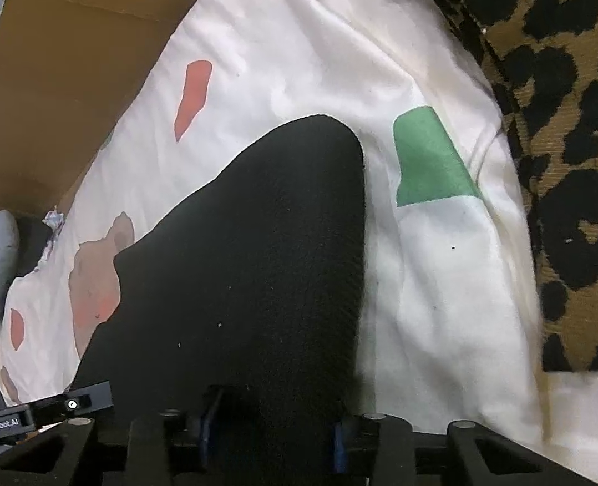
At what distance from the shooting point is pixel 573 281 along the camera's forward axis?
0.261 feet

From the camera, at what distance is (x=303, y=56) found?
0.706 feet

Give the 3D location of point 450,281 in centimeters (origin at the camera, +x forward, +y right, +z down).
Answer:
(12.0, 4.6, 1.1)

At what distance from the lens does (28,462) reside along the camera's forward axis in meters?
0.059

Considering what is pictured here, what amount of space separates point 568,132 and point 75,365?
1.620 feet

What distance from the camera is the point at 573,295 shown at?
7.8 centimetres

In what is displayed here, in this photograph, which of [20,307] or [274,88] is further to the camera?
[20,307]

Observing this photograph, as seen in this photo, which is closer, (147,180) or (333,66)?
(333,66)

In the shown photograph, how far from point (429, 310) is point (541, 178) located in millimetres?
55

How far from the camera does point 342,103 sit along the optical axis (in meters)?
0.183

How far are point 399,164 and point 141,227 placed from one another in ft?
0.839

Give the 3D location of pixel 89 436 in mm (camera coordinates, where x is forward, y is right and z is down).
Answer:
(74, -46, 41)

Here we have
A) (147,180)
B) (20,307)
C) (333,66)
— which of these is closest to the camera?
(333,66)

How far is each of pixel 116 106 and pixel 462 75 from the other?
503 mm

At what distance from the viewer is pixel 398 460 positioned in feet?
0.235

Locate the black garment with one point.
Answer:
(257, 265)

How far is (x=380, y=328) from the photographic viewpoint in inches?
5.57

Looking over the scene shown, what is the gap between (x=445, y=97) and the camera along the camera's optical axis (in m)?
0.143
